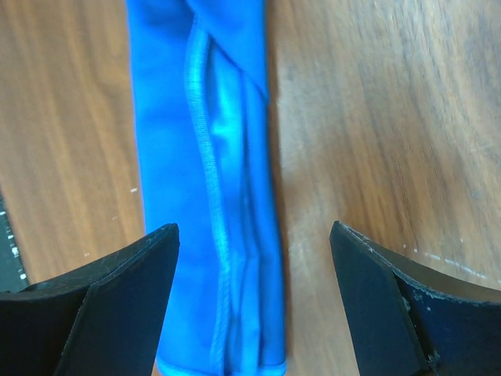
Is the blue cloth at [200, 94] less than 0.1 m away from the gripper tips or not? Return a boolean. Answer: True
